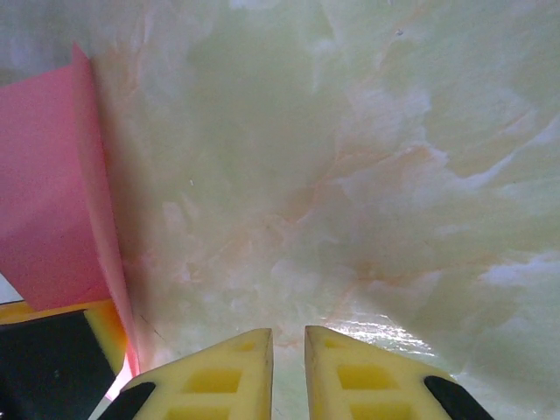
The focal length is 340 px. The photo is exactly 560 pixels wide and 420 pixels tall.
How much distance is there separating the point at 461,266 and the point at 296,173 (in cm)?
5.4

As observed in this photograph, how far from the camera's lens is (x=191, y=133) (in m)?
0.133

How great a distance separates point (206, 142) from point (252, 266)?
50 mm

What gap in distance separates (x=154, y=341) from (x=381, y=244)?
0.142 m

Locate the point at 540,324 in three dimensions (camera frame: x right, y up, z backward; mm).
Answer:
(60, -27, -79)

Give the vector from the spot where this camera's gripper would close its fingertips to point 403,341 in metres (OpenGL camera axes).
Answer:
(0.034, -0.002, -0.006)

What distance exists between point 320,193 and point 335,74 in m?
0.034

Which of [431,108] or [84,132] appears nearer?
[431,108]

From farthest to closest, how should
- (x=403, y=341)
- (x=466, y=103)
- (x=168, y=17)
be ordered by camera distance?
(x=168, y=17) → (x=403, y=341) → (x=466, y=103)

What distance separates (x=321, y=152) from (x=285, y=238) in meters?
0.032

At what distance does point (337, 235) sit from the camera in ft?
0.344

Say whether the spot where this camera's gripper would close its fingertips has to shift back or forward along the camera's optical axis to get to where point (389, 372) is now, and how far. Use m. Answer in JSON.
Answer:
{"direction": "back", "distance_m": 0.025}

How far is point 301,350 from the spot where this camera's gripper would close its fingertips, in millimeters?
33

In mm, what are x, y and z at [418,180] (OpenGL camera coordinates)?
(35, 8, -88)

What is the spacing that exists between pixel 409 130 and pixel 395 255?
34mm

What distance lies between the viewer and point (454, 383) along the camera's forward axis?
0.203 feet

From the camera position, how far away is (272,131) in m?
0.111

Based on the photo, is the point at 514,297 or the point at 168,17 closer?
the point at 514,297

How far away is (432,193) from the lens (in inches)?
3.41

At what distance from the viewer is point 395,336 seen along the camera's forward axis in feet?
0.329

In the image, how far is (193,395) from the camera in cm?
6.0

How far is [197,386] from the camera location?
7.0 centimetres

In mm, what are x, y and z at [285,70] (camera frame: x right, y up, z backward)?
(1, 43, -104)

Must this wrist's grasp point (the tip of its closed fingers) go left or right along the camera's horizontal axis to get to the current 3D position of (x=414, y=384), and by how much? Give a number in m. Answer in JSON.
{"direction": "right", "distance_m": 0.022}

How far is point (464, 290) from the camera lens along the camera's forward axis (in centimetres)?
8.7

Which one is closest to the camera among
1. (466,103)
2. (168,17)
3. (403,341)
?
(466,103)
